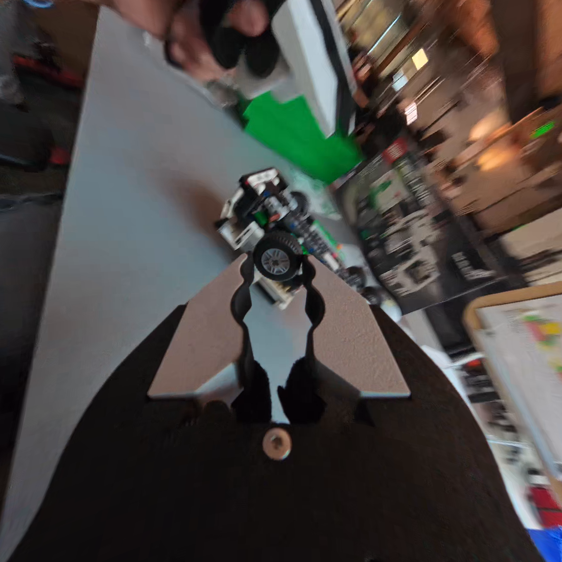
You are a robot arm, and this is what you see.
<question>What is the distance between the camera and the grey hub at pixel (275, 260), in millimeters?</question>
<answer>143</answer>
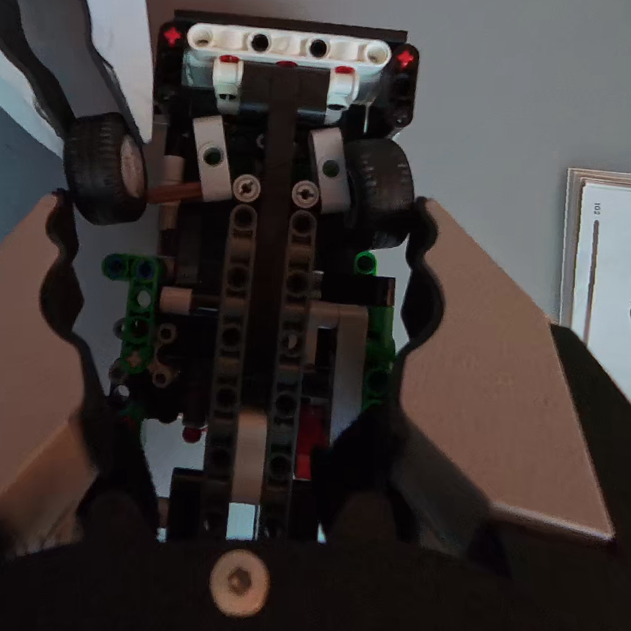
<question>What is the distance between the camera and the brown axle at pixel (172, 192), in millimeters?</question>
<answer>128</answer>
